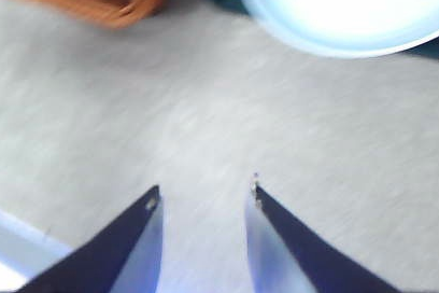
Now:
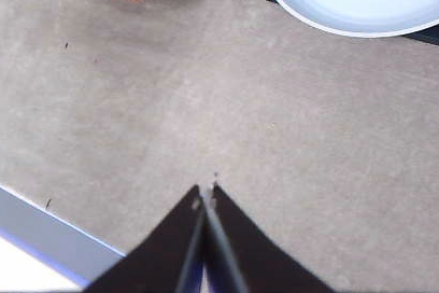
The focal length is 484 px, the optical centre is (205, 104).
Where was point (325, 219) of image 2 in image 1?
hidden
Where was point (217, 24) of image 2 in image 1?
[208, 45]
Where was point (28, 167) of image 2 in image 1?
[24, 199]
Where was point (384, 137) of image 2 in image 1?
[382, 156]
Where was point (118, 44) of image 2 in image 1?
[109, 69]
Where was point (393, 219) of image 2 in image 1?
[395, 241]
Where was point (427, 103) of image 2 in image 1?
[424, 120]
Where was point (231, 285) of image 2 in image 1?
on the gripper
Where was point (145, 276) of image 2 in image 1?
on the gripper
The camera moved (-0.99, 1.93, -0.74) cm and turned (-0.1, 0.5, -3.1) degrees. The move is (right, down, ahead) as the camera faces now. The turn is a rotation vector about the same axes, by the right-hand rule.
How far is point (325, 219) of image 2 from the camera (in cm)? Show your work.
Same point in image 1: hidden, so can't triangulate
Depth by eye ≈ 35.6 cm
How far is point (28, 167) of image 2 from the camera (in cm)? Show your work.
Same point in image 1: (24, 199)
Lens distortion: small
With the camera's turn undone = (24, 199) rotated by (0.1, -0.5, 3.1) degrees = (14, 188)
Disparity in y = 188 - 167 = 21 px
Pixels from centre = 188 - 104 = 84 px
Depth = (focal length · move down - pixels from centre · move ahead) / disparity = (484 · 1.93 - 84 · (-0.74)) / 21 = (934.12 - (-62.16)) / 21 = 996.28 / 21 = 47.4 cm
